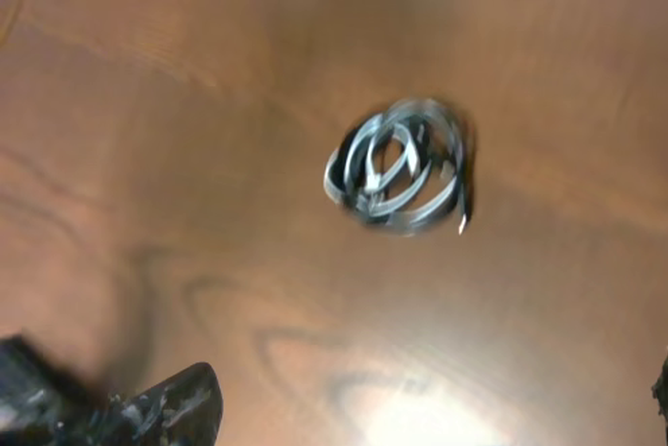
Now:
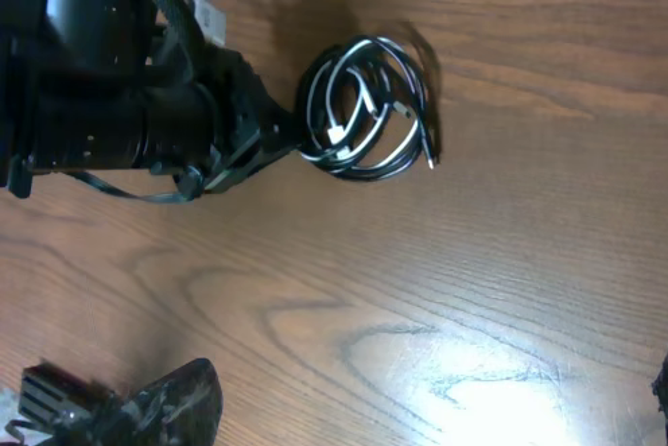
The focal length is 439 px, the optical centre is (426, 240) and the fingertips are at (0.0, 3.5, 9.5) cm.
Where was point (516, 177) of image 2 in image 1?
[534, 263]
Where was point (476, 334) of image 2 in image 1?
[469, 400]
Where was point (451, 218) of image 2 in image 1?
[468, 286]
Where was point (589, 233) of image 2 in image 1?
[593, 327]
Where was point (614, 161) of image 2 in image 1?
[629, 267]
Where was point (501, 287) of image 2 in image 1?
[503, 360]
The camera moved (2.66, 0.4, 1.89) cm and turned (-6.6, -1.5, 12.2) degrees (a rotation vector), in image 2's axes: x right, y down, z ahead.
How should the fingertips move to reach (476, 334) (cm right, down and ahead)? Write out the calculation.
In image 1: (469, 400)
Lens distortion: small
With the camera's turn undone = (469, 400) rotated by (6.6, 1.5, -12.2) degrees = (506, 332)
Shift in x = 506 - 476 = 30 px
Pixels from centre = 506 - 426 = 80 px
Depth = (focal length * move right - pixels from centre * move ahead) / shift = (439 * 2.66 - 80 * 1.89) / 30 = (1167.74 - 151.2) / 30 = 1016.54 / 30 = 33.9 cm
Right of the camera = (x - centre x) * depth / focal length = (476 - 426) * 33.9 / 439 = 3.9 cm
Down from the camera = (y - centre y) * depth / focal length = (334 - 240) * 33.9 / 439 = 7.3 cm
Offset = (right, down, depth) - fingertips = (3.9, 7.3, 33.9) - (0.0, 3.5, 9.5) = (3.9, 3.8, 24.4) cm
Would the fingertips close on that exact spot? no
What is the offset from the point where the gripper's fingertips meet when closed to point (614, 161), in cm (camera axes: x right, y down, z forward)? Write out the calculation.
In image 1: (629, 267)
Lens distortion: small
With the camera's turn undone = (629, 267) rotated by (6.6, 1.5, -12.2) degrees = (640, 171)
Shift in x = 640 - 614 = 26 px
Pixels from centre = 640 - 426 = 214 px
Depth = (focal length * move right - pixels from centre * move ahead) / shift = (439 * 2.66 - 214 * 1.89) / 26 = (1167.74 - 404.46) / 26 = 763.28 / 26 = 29.4 cm
Right of the camera = (x - centre x) * depth / focal length = (614 - 426) * 29.4 / 439 = 12.6 cm
Down from the camera = (y - centre y) * depth / focal length = (161 - 240) * 29.4 / 439 = -5.3 cm
Offset = (right, down, depth) - fingertips = (12.6, -5.3, 29.4) - (0.0, 3.5, 9.5) = (12.6, -8.8, 19.9) cm
Would the fingertips close on that exact spot? no
